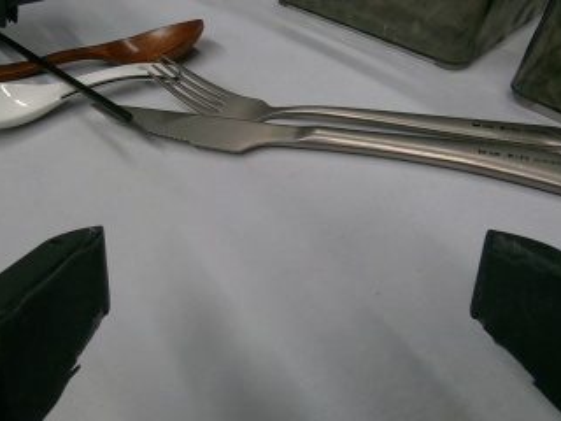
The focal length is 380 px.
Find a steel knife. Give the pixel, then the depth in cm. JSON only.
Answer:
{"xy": [370, 146], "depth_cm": 16.7}

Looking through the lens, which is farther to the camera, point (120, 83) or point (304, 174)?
point (120, 83)

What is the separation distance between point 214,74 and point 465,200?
0.501ft

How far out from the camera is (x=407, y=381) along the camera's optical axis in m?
0.112

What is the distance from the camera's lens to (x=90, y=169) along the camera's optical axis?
18.2cm

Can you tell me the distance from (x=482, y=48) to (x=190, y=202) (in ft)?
0.552

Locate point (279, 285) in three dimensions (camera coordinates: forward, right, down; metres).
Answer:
(0.134, 0.000, 0.026)

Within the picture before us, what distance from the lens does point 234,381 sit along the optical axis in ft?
0.378

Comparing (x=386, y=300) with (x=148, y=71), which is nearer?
(x=386, y=300)

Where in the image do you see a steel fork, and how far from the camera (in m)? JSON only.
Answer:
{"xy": [370, 113], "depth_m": 0.181}

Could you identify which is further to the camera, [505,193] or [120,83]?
[120,83]

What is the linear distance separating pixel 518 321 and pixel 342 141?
0.105 m

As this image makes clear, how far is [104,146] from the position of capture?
0.193 m

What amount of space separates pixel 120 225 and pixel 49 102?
0.336 ft

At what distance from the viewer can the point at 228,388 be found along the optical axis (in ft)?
0.374

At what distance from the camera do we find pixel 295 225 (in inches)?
5.90

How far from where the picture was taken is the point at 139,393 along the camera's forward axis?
114mm

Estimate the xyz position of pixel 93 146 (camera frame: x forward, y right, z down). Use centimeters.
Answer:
(19.4, -9.8, -3.4)

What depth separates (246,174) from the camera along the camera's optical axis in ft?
0.556
